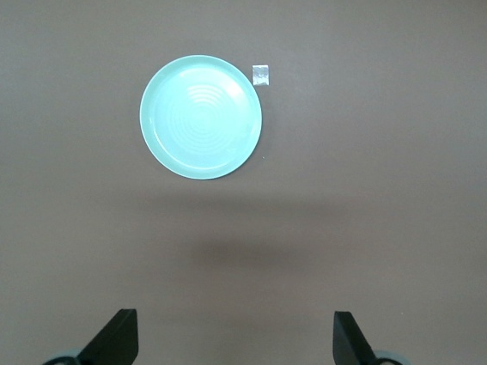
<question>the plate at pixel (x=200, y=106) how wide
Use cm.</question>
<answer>18.5 centimetres</answer>
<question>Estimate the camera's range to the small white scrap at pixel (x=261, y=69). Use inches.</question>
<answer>19.8 inches</answer>
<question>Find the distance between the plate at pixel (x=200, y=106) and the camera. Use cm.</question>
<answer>51.1 centimetres</answer>
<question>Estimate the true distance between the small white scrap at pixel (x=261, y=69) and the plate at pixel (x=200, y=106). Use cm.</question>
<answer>10.9 centimetres</answer>
